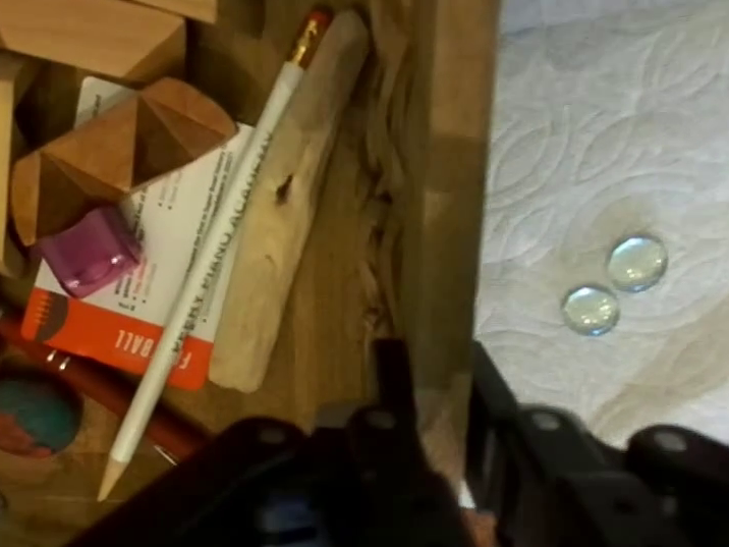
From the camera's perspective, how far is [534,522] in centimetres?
11.5

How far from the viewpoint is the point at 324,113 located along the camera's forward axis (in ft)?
0.730

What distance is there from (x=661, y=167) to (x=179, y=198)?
6.27 inches

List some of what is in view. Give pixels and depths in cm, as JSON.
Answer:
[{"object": "white pencil", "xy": [208, 257], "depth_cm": 23.0}]

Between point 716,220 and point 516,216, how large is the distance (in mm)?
64

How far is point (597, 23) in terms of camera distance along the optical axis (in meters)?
0.254

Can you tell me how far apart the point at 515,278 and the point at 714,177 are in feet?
0.231

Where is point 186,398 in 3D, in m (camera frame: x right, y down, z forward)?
(-0.062, 0.044, 0.254)

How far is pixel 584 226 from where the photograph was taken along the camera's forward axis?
0.269 metres

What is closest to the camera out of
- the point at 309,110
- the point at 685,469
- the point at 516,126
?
the point at 685,469

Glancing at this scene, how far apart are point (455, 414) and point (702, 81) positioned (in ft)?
0.543

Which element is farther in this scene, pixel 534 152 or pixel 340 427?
pixel 534 152

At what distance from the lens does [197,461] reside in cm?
11.1

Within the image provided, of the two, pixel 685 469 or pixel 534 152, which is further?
pixel 534 152

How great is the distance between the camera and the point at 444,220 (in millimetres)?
144

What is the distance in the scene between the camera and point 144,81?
21.4cm

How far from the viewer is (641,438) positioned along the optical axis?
0.126 m

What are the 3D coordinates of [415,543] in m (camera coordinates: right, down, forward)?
(0.006, 0.033, 0.090)
